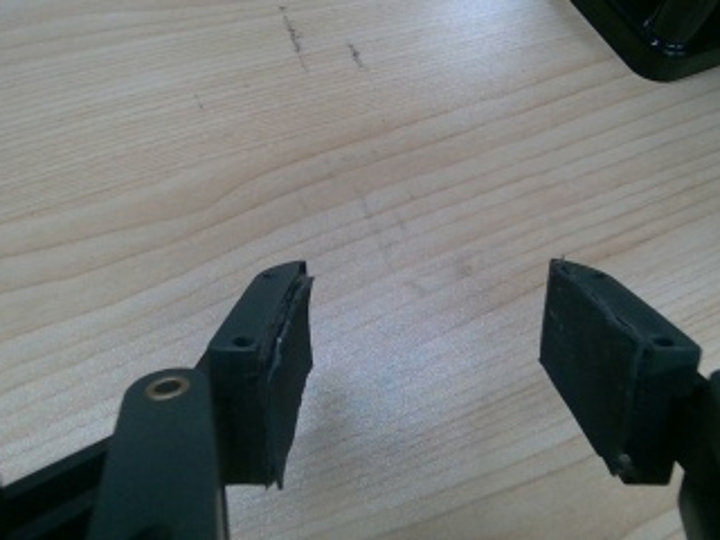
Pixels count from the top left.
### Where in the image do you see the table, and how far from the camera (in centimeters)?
(127, 169), 17.1 centimetres

